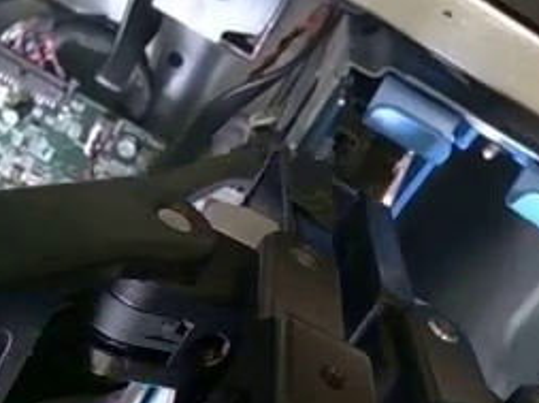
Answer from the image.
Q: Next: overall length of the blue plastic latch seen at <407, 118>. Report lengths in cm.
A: Tip to tip, the blue plastic latch seen at <407, 118> measures about 1.7 centimetres.
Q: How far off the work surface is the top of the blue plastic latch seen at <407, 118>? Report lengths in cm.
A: The top of the blue plastic latch seen at <407, 118> is 15.6 centimetres above the work surface.
